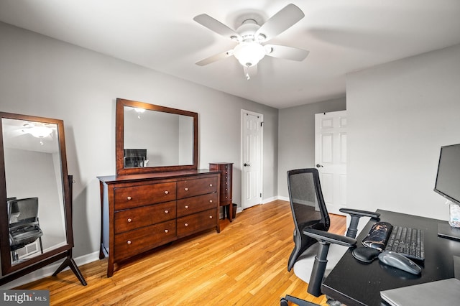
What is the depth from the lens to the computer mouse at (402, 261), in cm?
80.5
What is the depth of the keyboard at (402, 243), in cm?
105.0
